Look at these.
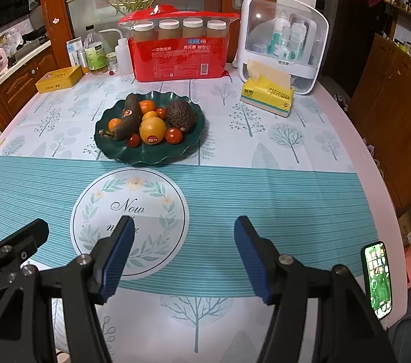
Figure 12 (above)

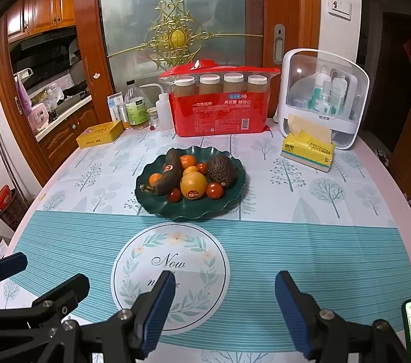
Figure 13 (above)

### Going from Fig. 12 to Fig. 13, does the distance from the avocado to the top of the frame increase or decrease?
increase

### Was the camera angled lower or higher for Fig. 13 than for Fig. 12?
higher

